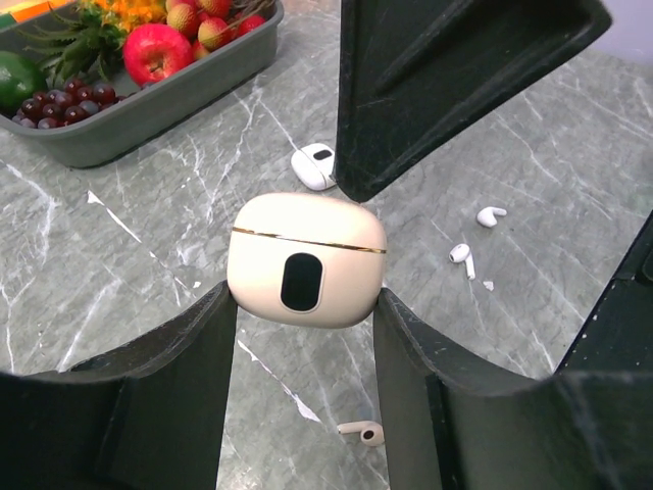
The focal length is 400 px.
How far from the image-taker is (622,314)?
0.308 metres

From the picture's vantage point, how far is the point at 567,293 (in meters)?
0.323

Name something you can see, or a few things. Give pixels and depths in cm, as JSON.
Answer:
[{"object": "cream-beige charging case", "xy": [307, 260], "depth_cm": 12.6}]

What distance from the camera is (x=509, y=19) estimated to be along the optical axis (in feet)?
0.319

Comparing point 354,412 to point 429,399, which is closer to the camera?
point 429,399

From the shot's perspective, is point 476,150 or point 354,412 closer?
point 354,412

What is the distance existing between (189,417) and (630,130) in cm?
53.5

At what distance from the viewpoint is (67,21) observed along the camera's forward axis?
0.481 m

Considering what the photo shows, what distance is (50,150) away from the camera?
15.44 inches

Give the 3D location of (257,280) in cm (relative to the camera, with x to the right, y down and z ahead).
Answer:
(-2.2, 1.0, 12.9)

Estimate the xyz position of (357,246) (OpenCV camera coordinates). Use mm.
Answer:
(10, 0, 126)

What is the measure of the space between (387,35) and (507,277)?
10.93 inches

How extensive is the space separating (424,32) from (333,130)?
0.357 meters

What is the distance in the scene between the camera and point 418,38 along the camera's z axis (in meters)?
0.104

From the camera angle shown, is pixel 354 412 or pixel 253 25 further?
pixel 253 25

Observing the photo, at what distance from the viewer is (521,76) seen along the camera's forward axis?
3.84 inches

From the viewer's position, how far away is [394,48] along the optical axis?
0.106 metres

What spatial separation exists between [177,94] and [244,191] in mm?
139
